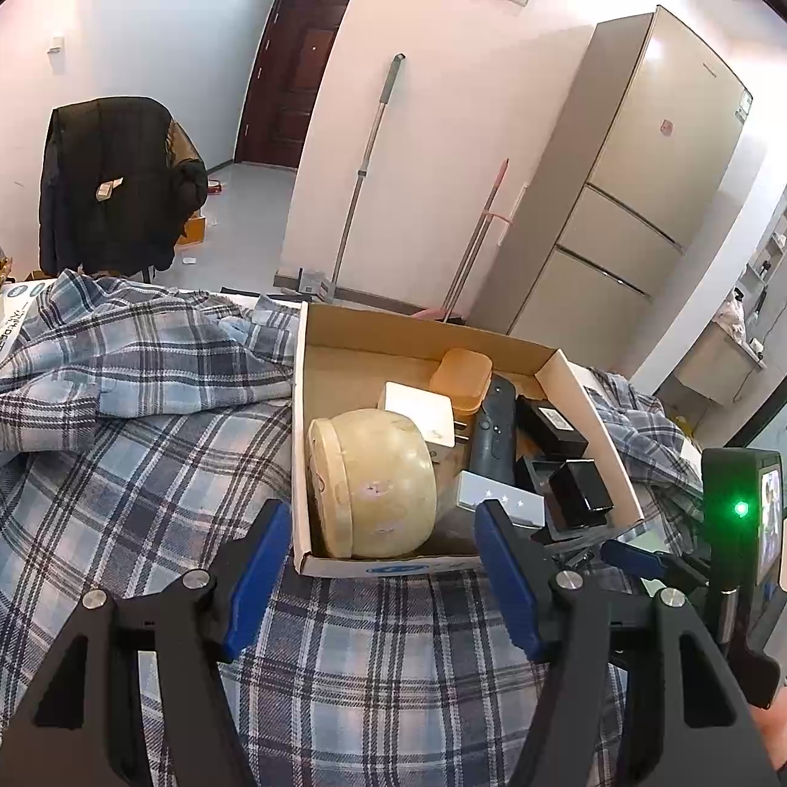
nearest to cam (the black jacket seen at (116, 182)|the tin seen at (377, 480)) ... The tin
the tin seen at (377, 480) est. width ... 5.0 centimeters
nearer the camera, the plaid cloth seen at (80, 462) or the fridge seen at (644, 182) ... The plaid cloth
the black jacket seen at (116, 182) to the tin seen at (377, 480) straight line ... 131.9 centimeters
